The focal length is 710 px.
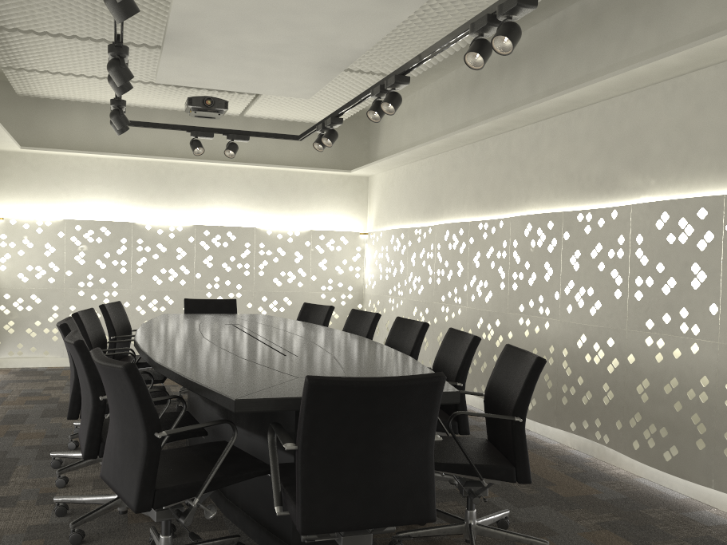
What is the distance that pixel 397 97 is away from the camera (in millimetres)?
3833

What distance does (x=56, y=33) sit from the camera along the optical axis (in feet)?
15.2

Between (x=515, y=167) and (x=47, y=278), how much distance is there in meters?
4.40

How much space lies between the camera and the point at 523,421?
2451mm

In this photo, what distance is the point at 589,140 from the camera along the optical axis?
4131 millimetres

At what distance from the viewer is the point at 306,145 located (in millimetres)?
7525

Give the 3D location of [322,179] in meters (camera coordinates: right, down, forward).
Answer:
(-0.44, -1.00, 7.59)

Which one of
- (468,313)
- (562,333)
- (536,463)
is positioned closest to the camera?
(536,463)

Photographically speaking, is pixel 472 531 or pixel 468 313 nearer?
pixel 472 531

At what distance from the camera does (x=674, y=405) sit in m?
3.44

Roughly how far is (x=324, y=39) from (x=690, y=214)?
6.30 ft

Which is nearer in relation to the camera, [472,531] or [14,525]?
[472,531]

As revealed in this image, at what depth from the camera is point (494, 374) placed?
283 cm

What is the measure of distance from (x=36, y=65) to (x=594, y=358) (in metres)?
4.52

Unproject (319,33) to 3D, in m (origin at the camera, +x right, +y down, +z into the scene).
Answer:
(-0.21, -1.14, 3.38)

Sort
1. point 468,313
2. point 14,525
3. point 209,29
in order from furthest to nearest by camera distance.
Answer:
point 468,313 > point 209,29 > point 14,525

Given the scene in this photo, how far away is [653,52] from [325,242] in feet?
14.2

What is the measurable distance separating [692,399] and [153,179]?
5.42 meters

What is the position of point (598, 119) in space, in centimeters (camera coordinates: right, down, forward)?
(134, -87, 406)

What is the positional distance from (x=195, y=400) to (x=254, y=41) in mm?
1806

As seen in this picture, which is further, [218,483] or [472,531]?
[472,531]

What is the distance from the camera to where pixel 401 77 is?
3.74m

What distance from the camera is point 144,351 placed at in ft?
10.1
